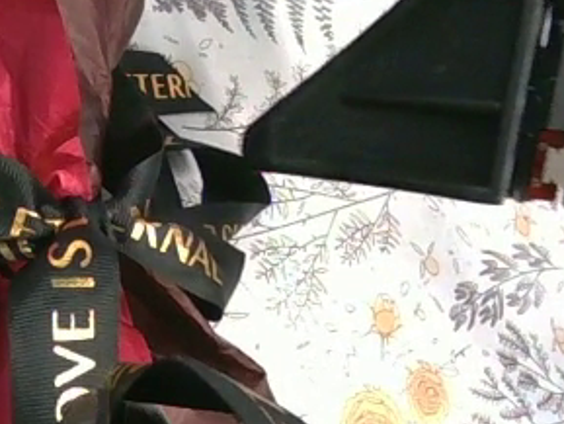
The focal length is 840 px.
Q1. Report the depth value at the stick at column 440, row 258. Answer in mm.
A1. no stick visible

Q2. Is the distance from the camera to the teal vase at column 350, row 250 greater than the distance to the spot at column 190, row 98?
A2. teal vase not visible

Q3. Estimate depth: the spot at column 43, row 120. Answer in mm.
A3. 181

